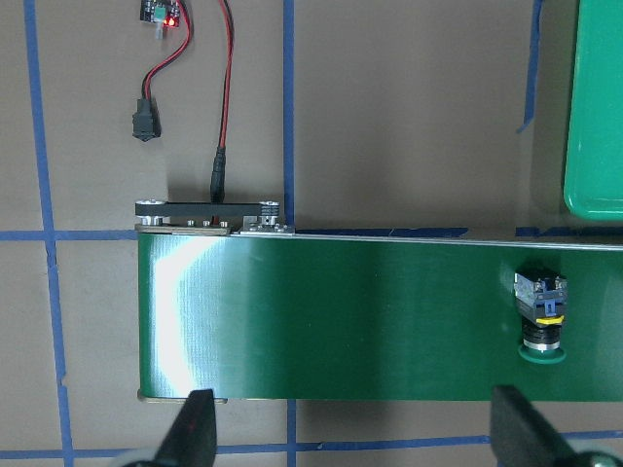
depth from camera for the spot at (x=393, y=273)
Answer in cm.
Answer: 39.9
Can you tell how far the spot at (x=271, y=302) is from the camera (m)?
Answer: 0.397
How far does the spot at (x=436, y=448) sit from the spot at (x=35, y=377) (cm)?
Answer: 44.0
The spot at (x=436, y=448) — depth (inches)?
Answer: 20.0
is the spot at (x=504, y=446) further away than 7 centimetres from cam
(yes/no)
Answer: yes
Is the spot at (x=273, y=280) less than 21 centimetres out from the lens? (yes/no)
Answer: no
